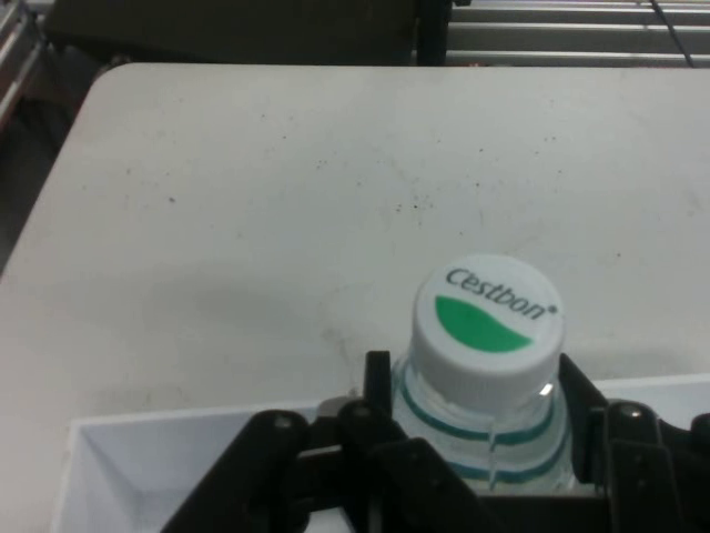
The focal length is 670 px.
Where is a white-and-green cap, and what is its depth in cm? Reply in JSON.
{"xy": [489, 313], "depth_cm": 15.1}
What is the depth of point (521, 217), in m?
0.41
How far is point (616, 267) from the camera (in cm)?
38.3
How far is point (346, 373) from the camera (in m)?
0.35
